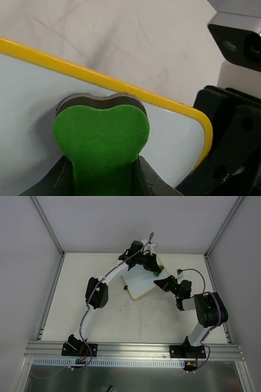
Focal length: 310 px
Pixel (229, 35) has a depth from the camera of 200 mm.
Of the green eraser at pixel (100, 169) and pixel (216, 0), the camera is farther from pixel (216, 0).
Out of pixel (249, 132) and pixel (143, 20), the one further from the camera is pixel (143, 20).
Pixel (189, 136) sits 187 mm from the camera.
Pixel (38, 82) lies at roughly 124 mm from the camera.
The range from the camera to pixel (257, 102) is 212 mm.
Measured in 3D, the distance from pixel (249, 132) to the green eraser at pixel (100, 169) is 109 mm.
